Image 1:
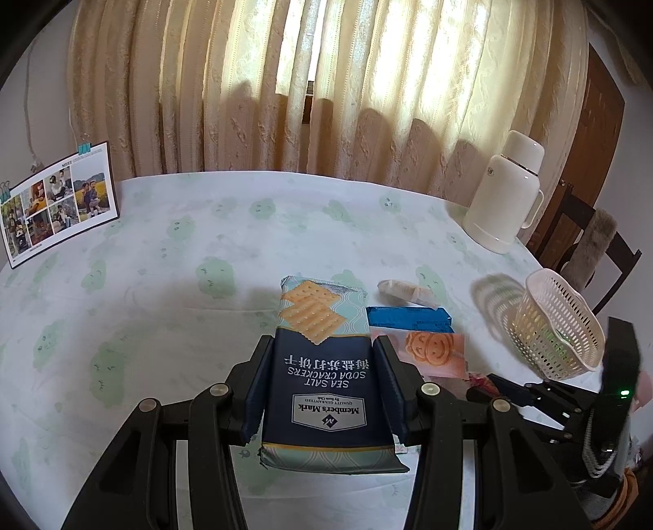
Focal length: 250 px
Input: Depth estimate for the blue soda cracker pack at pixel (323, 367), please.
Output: 10.8 centimeters
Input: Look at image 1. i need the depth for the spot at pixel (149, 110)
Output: 56.6 centimeters
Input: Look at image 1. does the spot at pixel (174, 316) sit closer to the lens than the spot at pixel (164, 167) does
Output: yes
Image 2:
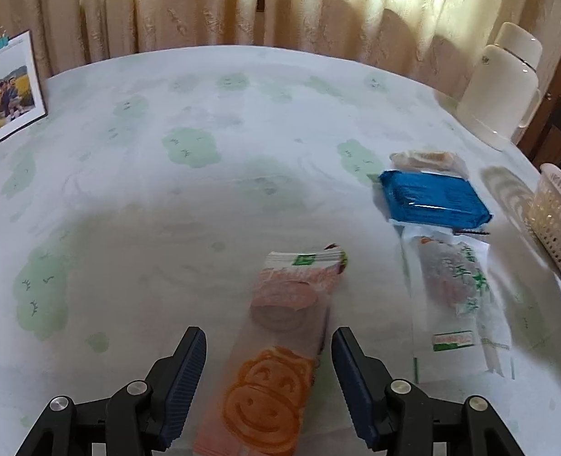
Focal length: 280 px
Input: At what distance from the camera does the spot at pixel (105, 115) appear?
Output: 25.8 centimeters
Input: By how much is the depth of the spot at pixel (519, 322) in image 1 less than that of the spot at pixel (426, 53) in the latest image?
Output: 48.9 centimeters
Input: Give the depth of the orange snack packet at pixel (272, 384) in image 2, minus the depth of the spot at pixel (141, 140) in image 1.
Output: -52.9 centimeters
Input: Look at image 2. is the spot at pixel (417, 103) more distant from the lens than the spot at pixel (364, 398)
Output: yes
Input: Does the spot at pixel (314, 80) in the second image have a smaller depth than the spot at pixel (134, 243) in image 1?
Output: no
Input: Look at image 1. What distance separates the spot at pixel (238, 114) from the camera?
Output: 71.2 centimeters
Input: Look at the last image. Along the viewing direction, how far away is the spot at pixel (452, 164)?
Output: 19.8 centimeters
